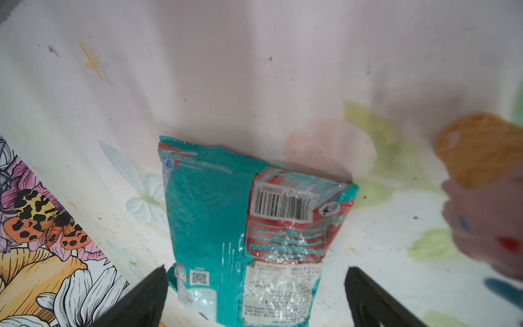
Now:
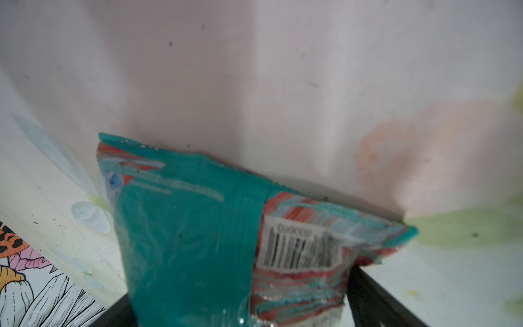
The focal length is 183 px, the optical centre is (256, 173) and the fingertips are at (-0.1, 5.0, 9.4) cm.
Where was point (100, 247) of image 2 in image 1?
[143, 235]
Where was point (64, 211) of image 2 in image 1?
[121, 206]
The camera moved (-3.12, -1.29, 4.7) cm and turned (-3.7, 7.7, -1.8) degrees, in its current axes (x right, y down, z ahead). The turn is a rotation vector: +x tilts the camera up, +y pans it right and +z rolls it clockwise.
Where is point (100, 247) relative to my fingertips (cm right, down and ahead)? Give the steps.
In image 1: (143, 235)
Lens distortion: small
Without the rotation = (143, 235) rotated by (3.7, -7.7, 1.8) degrees = (107, 223)
Disparity in y = 223 − 247 = -24 px
Pixels from centre = 223 − 173 = 50 px
Depth = (focal length × move down − pixels from centre × move ahead) ÷ disparity = (183 × (-1.29) − 50 × 4.7) ÷ (-24) = (-236.07 − 235) ÷ (-24) = -471.07 ÷ (-24) = 19.6 cm
Right of the camera ≈ -16.7 cm
Down from the camera ≈ 7.4 cm
From the fingertips = (right, down, depth) − fingertips = (-16.7, 7.4, 19.6) − (-0.1, 5.0, 9.4) = (-16.6, 2.4, 10.2) cm
If I closed now, would that point be between the fingertips? no
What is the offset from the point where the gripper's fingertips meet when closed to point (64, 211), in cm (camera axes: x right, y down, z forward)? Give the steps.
In image 1: (121, 206)
Lens distortion: small
Without the rotation = (121, 206) rotated by (3.7, -7.7, 1.8) degrees = (79, 192)
Disparity in y = 192 − 211 = -19 px
Pixels from centre = 192 − 173 = 19 px
Depth = (focal length × move down − pixels from centre × move ahead) ÷ disparity = (183 × (-1.29) − 19 × 4.7) ÷ (-19) = (-236.07 − 89.3) ÷ (-19) = -325.37 ÷ (-19) = 17.1 cm
Right of the camera ≈ -17.9 cm
Down from the camera ≈ 3.2 cm
From the fingertips = (right, down, depth) − fingertips = (-17.9, 3.2, 17.1) − (-0.1, 5.0, 9.4) = (-17.8, -1.8, 7.7) cm
If I closed now, would that point be between the fingertips? no
